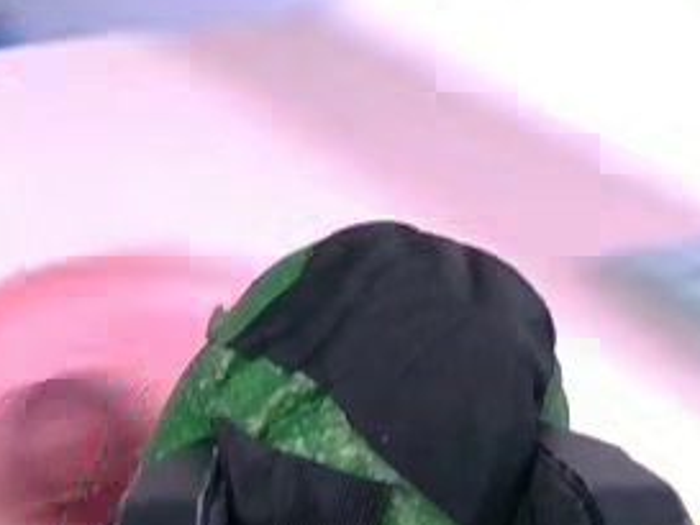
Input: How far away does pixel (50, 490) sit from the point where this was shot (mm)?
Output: 329 mm.
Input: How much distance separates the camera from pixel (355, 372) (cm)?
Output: 9 cm.
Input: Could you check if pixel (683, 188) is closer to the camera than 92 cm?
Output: Yes.
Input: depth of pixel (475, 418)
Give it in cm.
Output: 8 cm.
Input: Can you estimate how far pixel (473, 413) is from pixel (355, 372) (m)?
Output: 0.01 m.
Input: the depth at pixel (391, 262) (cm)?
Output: 10 cm.
